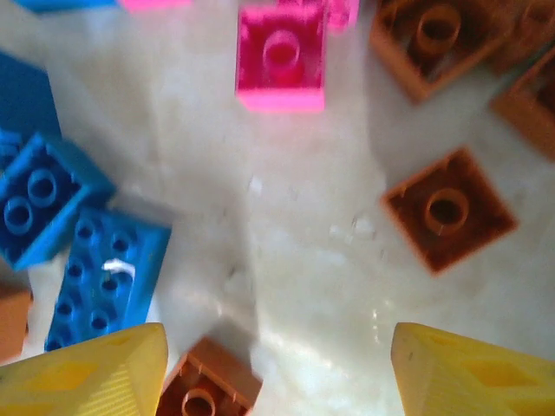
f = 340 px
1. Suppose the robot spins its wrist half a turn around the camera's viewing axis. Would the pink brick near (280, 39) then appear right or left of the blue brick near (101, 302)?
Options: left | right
left
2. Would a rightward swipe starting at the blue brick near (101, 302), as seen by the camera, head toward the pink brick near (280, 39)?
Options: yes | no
yes
